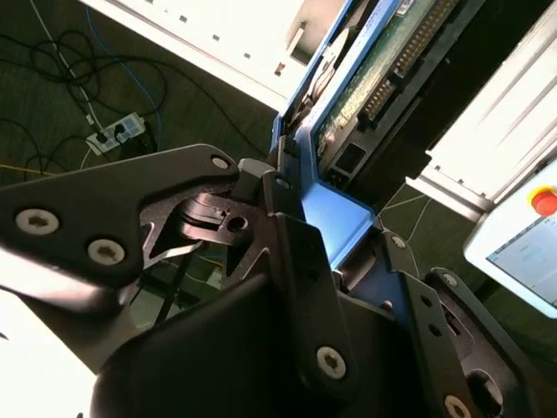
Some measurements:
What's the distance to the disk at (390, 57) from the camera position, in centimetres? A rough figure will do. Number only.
12
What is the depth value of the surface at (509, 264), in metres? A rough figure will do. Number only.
0.52
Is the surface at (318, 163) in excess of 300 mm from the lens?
No.
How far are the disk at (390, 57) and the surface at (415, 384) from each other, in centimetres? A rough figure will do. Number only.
9
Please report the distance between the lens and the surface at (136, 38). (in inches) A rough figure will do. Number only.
49
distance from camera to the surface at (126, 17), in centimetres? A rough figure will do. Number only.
42
